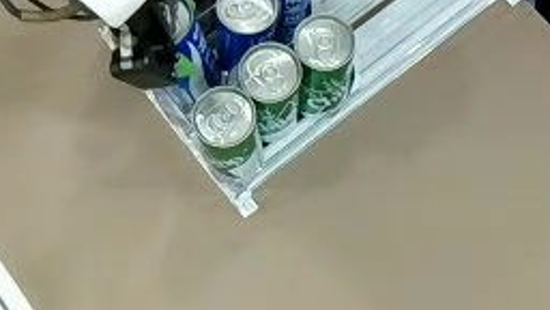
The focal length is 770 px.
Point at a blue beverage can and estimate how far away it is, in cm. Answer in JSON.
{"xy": [245, 13], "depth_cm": 64.3}
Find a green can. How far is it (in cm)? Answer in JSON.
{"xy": [269, 67], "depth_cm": 62.8}
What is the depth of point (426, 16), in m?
0.790
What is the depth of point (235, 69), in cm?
69.1
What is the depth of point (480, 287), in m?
0.710
